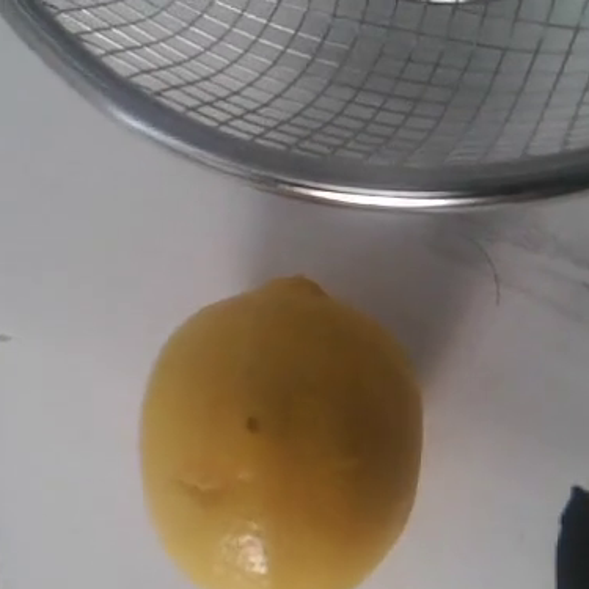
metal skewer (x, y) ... Not in frame.
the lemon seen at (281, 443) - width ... 0.06 m.
